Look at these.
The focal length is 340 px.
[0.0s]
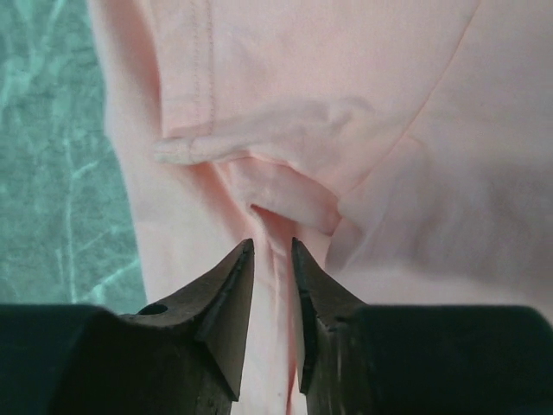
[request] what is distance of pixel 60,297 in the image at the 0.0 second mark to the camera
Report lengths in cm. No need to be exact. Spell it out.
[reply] Twenty-eight centimetres
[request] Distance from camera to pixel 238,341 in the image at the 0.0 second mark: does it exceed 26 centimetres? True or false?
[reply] False
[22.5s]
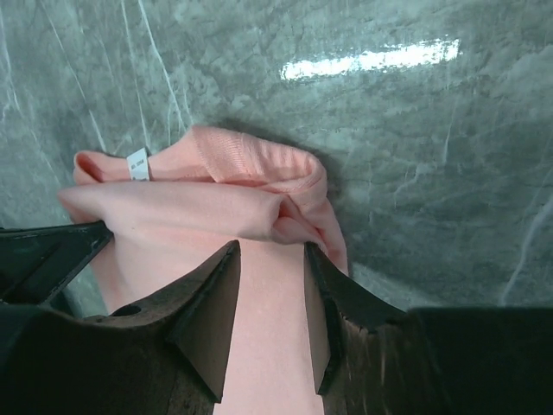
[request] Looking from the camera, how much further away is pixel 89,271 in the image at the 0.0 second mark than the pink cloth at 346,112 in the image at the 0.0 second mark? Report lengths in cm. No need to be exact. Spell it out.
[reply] Eleven centimetres
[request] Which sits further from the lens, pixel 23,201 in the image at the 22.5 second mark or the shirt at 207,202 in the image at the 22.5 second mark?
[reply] Pixel 23,201 in the image at the 22.5 second mark
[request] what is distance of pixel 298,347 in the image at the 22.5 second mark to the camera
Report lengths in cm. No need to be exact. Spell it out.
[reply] Seventeen centimetres
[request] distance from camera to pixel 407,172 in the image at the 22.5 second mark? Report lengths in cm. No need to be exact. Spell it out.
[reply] Twelve centimetres
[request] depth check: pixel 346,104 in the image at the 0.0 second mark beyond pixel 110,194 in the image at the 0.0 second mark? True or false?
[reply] False
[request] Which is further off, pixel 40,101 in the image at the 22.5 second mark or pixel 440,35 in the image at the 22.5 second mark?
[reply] Pixel 40,101 in the image at the 22.5 second mark
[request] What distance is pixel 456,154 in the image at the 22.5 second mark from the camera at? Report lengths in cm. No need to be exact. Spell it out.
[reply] Eleven centimetres
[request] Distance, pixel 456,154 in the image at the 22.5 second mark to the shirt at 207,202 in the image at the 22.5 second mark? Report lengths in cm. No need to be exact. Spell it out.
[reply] Eleven centimetres
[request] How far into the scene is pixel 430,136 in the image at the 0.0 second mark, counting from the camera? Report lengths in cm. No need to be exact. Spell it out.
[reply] Fourteen centimetres
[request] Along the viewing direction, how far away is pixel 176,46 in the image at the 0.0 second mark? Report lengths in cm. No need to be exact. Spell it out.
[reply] Sixteen centimetres
